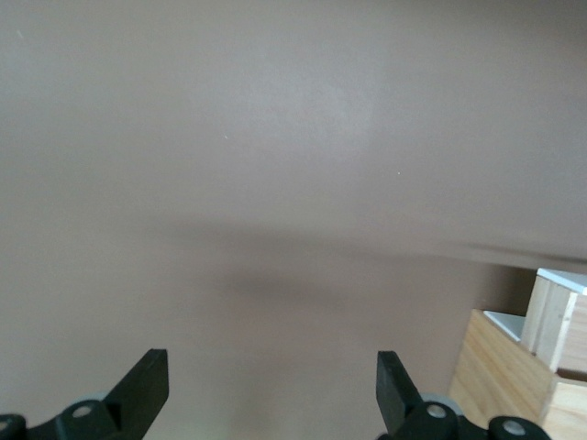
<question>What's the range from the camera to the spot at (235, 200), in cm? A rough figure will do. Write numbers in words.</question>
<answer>fifty-seven centimetres</answer>
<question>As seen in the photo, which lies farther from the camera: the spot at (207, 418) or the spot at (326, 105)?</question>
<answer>the spot at (207, 418)</answer>
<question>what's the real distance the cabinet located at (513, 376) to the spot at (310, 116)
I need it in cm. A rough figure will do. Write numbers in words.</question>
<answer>forty-six centimetres</answer>
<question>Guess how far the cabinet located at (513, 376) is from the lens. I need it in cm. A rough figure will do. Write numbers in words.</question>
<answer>forty-seven centimetres</answer>
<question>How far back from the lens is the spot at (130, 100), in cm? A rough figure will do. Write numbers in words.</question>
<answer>fifty-four centimetres</answer>
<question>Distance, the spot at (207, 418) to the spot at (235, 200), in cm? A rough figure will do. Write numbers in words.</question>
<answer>forty-one centimetres</answer>
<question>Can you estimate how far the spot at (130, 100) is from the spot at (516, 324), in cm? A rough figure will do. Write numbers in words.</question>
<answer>seventy centimetres</answer>
